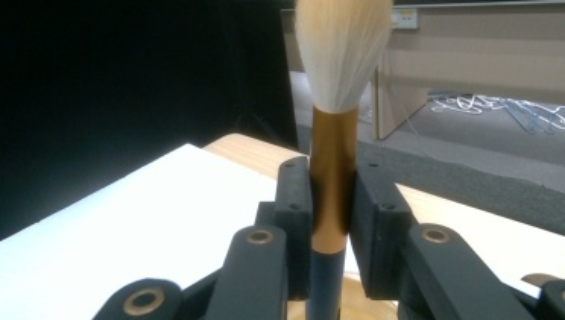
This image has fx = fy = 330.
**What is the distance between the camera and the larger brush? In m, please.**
0.092 m.

